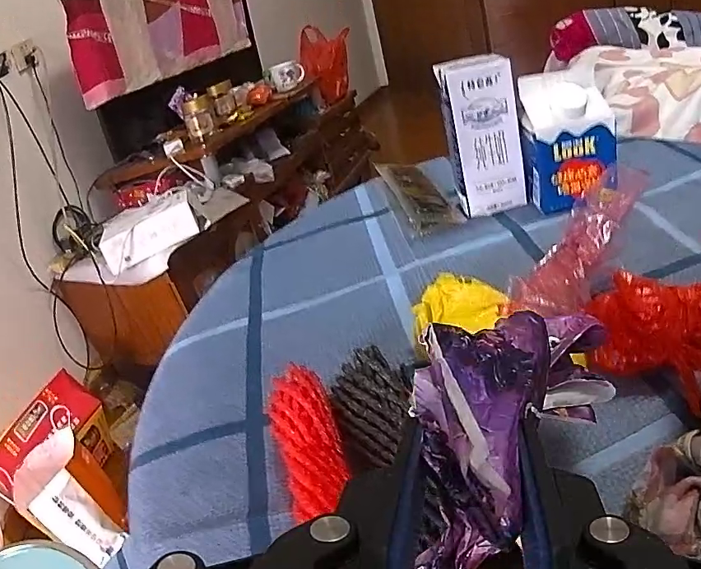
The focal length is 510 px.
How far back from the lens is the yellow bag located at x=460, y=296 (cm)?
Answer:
27.5
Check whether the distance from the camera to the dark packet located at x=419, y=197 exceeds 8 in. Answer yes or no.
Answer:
Yes.
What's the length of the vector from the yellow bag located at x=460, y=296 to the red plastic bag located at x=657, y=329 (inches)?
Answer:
4.3
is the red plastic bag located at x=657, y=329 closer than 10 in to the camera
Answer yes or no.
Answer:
Yes.
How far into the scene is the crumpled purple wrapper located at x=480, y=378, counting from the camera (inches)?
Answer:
4.5
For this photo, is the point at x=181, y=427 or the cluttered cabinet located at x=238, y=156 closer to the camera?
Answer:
point at x=181, y=427
